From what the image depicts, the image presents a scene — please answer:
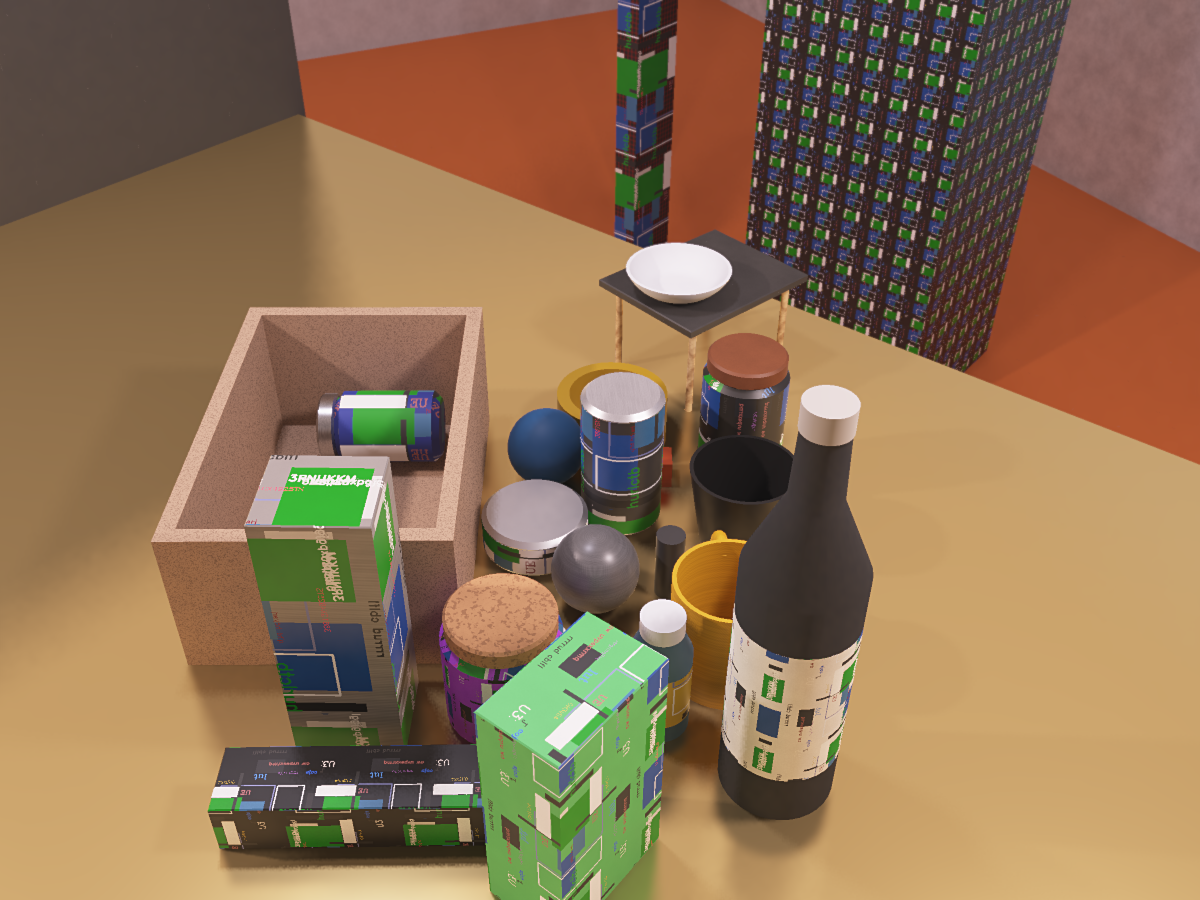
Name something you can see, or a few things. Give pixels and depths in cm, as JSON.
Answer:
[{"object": "bowl", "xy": [678, 272], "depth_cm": 111.7}, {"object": "box", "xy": [573, 765], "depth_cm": 60.5}]

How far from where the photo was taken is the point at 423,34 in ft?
13.618

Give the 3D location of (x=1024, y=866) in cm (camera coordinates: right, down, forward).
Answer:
(26.2, 25.7, 73.8)

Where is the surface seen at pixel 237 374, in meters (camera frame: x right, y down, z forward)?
(-0.288, -0.060, 0.947)

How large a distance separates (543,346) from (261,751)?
55.9cm

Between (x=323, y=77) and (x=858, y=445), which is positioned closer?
(x=858, y=445)

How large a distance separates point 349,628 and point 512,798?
15.7 centimetres

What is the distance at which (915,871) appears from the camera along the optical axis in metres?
0.735

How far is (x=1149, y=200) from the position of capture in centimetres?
306.1

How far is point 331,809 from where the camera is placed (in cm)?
72.1

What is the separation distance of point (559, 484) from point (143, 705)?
35.2 cm

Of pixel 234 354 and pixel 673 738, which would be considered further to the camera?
pixel 234 354

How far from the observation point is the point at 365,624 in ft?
2.375

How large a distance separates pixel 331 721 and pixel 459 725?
8.4 cm

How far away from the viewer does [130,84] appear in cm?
145.9

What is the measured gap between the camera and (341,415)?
1.008m

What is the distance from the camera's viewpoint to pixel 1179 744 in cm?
81.3
